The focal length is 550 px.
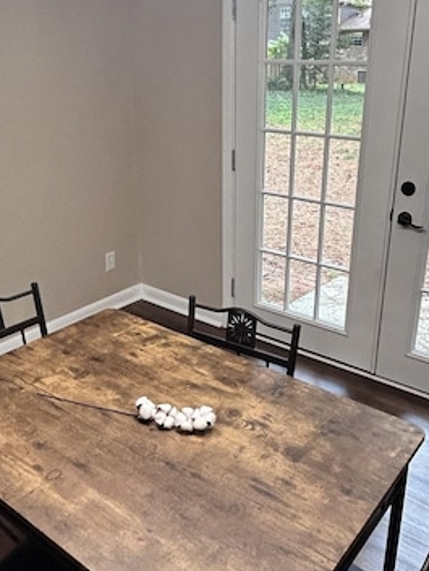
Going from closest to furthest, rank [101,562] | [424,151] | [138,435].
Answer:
[101,562], [138,435], [424,151]

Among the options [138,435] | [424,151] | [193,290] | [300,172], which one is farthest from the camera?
[193,290]

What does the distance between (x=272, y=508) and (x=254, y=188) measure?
6.78 feet

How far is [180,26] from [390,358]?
6.88 feet

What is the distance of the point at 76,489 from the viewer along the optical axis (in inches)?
49.4

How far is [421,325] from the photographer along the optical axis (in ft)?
8.60

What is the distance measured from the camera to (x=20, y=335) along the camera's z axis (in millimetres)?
3075

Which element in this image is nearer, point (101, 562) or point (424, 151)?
point (101, 562)

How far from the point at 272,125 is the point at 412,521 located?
74.8 inches

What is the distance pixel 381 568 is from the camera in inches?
72.9

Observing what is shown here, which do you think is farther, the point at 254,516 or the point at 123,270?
the point at 123,270

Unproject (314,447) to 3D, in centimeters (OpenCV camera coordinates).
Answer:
(25, 39, 136)

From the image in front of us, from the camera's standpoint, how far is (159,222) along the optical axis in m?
3.59

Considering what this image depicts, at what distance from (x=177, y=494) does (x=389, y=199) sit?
177cm

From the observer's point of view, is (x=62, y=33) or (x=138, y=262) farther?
(x=138, y=262)

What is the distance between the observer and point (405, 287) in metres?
2.59

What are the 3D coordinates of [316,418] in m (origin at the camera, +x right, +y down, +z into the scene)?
(0.27, 0.35, 1.47)

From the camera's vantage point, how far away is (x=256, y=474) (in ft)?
4.21

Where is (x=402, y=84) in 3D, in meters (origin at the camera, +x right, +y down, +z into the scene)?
(0.81, -0.87, 2.32)

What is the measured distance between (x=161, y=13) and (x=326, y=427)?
2.56 meters

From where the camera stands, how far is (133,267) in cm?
379

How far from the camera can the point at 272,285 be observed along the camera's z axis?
10.3 ft

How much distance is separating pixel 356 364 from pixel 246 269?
2.69ft
